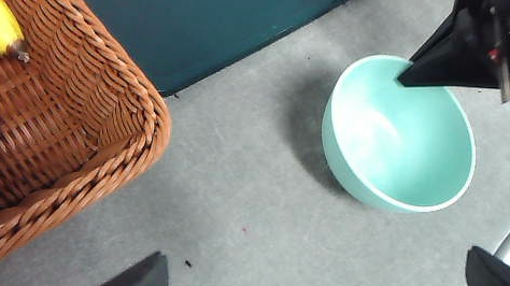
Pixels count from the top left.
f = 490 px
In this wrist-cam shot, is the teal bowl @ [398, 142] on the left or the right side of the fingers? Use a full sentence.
To line up with the teal bowl @ [398, 142], the gripper must shift right.
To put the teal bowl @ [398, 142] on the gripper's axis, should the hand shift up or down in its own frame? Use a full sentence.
For pointing at the teal bowl @ [398, 142], the required vertical shift in the gripper's own frame is down.
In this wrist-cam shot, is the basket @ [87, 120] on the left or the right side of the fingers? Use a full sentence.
To line up with the basket @ [87, 120], the gripper must shift left.
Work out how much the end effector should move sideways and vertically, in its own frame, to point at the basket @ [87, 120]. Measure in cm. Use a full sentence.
Aligning the claw with the basket @ [87, 120] in gripper coordinates takes 14.8cm to the left and 2.3cm down.
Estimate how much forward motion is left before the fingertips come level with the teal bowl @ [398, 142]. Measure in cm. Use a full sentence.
The teal bowl @ [398, 142] lies ahead of the gripper tips, along the gripper axis, by 28.7cm.
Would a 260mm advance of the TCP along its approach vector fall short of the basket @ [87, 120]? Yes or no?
no
